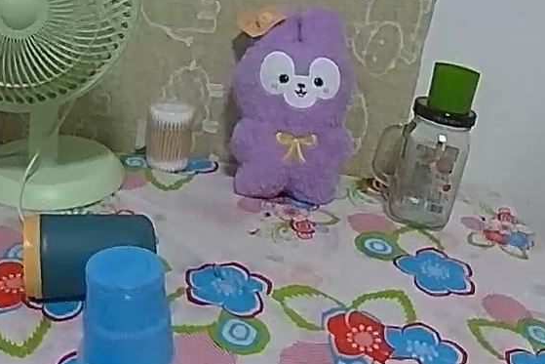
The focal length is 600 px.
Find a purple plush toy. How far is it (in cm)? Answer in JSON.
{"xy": [295, 116], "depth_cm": 65.4}
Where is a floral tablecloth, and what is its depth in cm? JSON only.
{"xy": [435, 340], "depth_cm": 50.8}
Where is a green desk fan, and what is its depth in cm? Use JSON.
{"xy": [27, 46], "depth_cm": 45.2}
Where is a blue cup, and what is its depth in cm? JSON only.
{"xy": [127, 315], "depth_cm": 36.2}
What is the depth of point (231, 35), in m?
0.692
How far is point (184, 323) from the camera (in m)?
0.461
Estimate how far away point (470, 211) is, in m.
0.778
